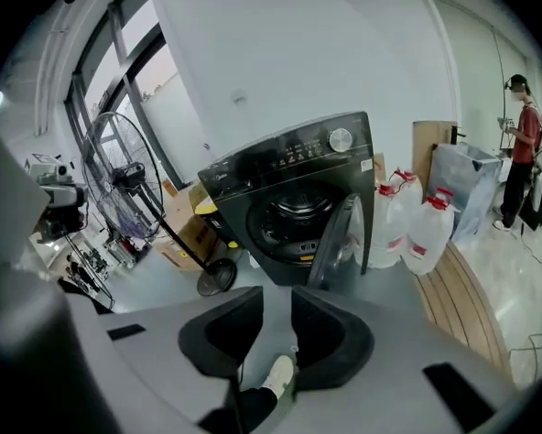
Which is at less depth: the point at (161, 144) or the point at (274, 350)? I'd say the point at (274, 350).
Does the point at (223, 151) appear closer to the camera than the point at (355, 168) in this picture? no
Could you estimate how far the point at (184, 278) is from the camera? I'd say 1.341 meters.
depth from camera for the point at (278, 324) It's about 0.721 meters away.
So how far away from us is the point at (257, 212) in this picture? Roughly 0.540 meters from the viewpoint.
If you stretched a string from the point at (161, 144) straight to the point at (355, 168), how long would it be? 2.155 meters
